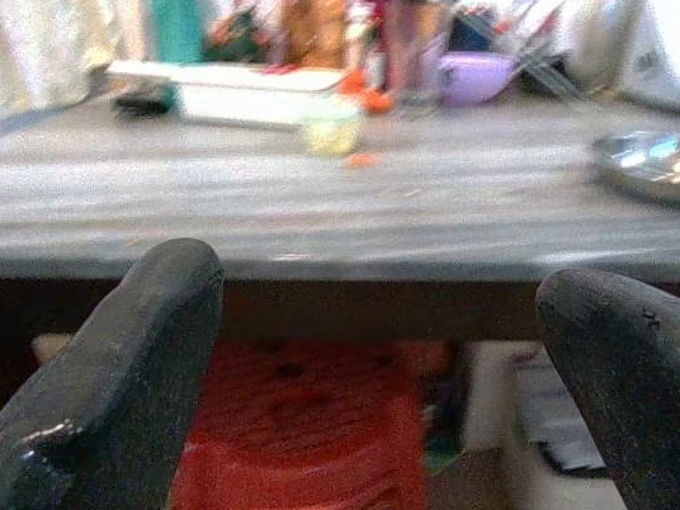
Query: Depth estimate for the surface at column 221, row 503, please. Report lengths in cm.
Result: 53.9 cm
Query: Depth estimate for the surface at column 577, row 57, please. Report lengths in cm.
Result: 88.8 cm
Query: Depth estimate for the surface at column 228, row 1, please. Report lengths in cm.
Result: 90.8 cm
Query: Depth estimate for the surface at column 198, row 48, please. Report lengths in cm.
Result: 77.8 cm
